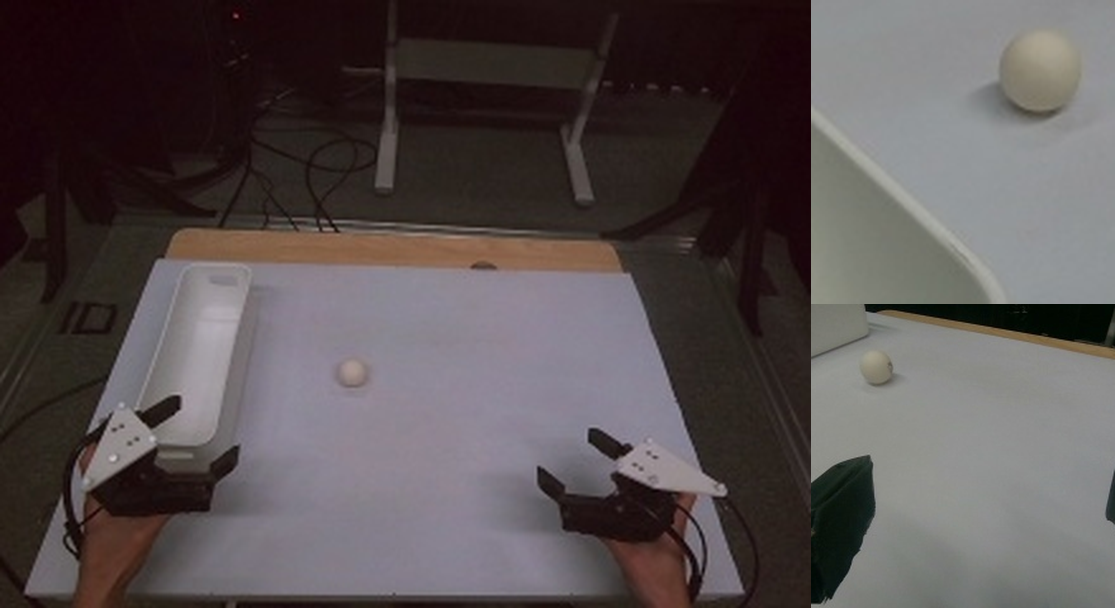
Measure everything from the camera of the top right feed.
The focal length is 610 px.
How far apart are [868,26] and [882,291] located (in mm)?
261

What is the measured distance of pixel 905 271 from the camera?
133mm

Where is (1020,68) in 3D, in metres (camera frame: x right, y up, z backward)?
(0.027, 0.039, -0.290)

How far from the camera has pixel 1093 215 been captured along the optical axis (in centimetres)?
25.4

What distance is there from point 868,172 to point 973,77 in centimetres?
21.3

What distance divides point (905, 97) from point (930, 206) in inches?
3.31

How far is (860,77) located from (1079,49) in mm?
130

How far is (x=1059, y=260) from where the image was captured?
0.769 ft

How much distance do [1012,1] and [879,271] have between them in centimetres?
30.0

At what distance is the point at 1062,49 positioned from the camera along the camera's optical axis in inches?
11.56

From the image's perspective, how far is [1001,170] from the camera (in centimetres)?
27.5

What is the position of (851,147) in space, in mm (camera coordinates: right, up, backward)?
(-25, 1, -135)

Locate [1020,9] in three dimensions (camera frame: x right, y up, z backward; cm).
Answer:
(3.7, 9.3, -40.2)

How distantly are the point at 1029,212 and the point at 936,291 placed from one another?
136mm

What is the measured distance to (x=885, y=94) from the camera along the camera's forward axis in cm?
32.1

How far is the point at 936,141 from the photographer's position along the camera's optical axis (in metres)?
0.29

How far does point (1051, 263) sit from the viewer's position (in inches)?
9.19

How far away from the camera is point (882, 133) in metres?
0.29
